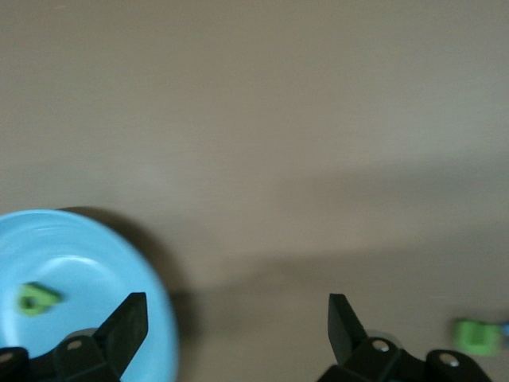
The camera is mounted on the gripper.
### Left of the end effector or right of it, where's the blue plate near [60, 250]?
The answer is left.

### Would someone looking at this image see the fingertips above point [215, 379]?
Yes.

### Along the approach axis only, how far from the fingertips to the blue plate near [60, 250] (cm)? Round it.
It's 8 cm.

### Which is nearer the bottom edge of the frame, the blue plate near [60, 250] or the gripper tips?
The gripper tips are nearer the bottom of the frame than the blue plate near [60, 250].

